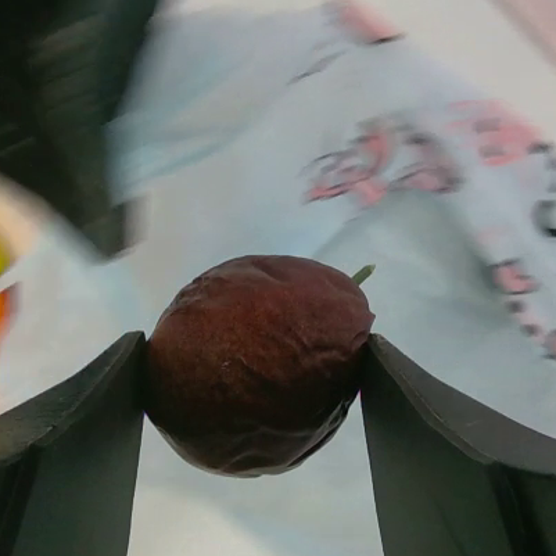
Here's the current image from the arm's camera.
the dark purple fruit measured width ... 2 inches
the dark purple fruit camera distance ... 5 inches
